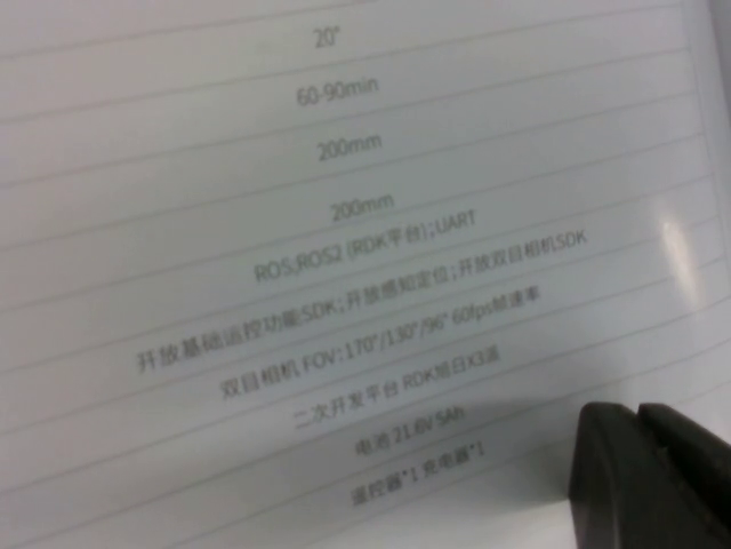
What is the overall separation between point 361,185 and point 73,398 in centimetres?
5.5

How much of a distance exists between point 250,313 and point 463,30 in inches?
2.42

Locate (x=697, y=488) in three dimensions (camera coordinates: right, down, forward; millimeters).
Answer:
(43, 26, 89)

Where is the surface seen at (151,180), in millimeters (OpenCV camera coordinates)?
(-32, -16, 105)

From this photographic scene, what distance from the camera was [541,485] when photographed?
124 millimetres

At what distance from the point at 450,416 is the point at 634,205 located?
54 mm

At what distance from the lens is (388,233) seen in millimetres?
116

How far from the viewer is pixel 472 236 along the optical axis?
0.12 meters

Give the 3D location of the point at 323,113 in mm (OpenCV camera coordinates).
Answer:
(-6, -28, 113)

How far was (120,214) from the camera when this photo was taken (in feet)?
0.34

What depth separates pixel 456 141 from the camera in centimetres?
12.0

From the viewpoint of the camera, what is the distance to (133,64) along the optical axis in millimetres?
105

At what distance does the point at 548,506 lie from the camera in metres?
0.12

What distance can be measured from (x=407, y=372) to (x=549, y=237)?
0.04 m

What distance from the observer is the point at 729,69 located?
0.457 feet

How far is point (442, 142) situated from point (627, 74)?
42 millimetres

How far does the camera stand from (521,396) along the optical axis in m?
0.12

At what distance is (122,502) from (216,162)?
2.08 inches
